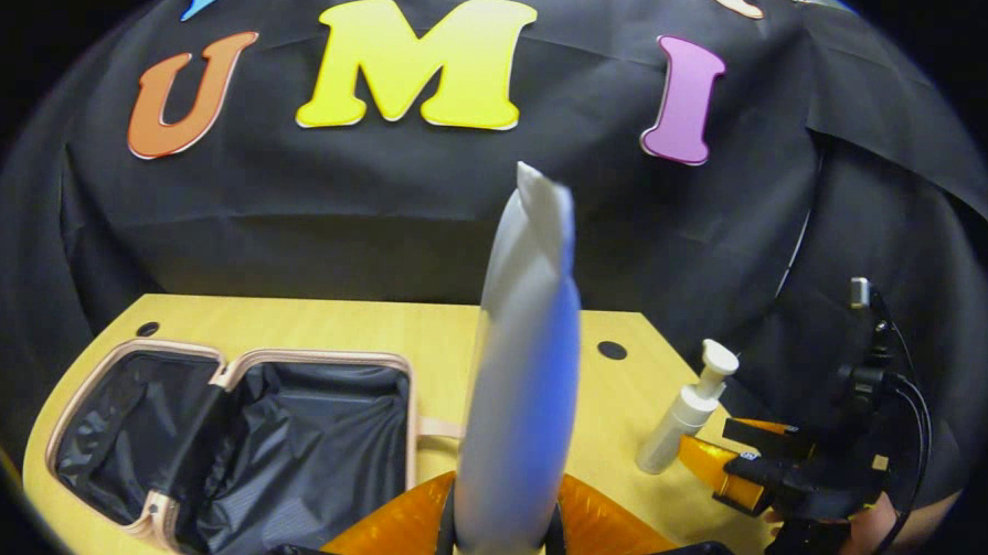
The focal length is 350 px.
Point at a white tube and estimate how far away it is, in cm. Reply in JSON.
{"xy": [527, 337], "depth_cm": 7.1}
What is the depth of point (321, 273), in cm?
50.8
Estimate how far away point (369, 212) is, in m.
0.47
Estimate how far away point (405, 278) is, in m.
0.54
